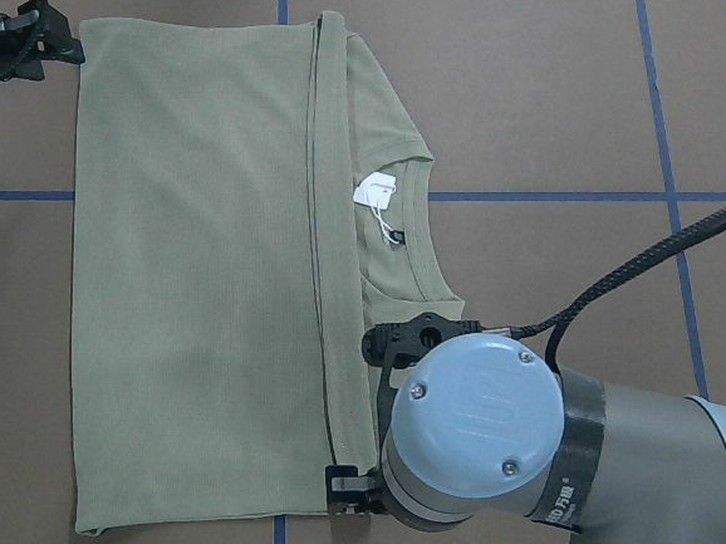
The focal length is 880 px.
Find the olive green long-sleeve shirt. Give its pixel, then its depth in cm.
(215, 156), 90.2 cm
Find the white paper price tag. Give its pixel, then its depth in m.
(376, 191), 0.900 m
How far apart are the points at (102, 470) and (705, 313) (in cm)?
59.1
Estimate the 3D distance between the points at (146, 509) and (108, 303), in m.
0.20
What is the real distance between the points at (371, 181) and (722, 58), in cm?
42.3
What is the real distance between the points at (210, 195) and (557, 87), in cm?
39.1
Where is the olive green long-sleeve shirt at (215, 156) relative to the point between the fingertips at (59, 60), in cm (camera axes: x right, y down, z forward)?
13.2, 7.0, 10.1
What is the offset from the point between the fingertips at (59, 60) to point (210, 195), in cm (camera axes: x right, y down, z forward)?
12.8, 11.2, 9.0
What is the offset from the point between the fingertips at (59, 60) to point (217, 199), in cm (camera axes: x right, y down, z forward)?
13.6, 11.6, 8.8
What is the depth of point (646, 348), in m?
0.85
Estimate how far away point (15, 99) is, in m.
0.94
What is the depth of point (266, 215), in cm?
88.0
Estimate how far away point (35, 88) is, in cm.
94.1
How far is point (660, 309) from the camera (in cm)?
85.8
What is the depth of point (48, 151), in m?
0.92
